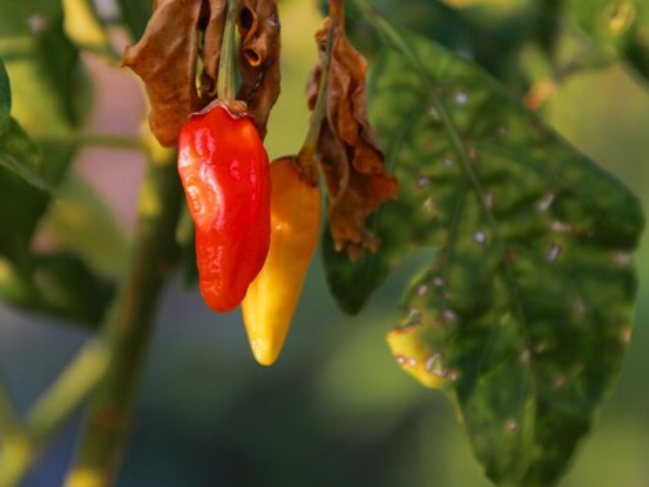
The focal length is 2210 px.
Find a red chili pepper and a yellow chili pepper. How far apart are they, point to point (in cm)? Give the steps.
Red chili pepper: pixel (227, 200), depth ≈ 38.8 cm
Yellow chili pepper: pixel (283, 259), depth ≈ 41.7 cm
Difference in the image plane ≈ 1.4 cm
Depth difference = 41.7 − 38.8 = 2.9 cm
Distance = √(difference in the image plane² + depth difference²) = √(1.4² + 2.9²) = 3.2 cm
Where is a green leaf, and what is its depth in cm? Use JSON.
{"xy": [498, 262], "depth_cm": 48.0}
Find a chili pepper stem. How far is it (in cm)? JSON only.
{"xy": [319, 109], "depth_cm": 42.4}
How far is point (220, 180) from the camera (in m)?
0.388
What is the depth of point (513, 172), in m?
0.481
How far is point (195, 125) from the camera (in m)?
0.395
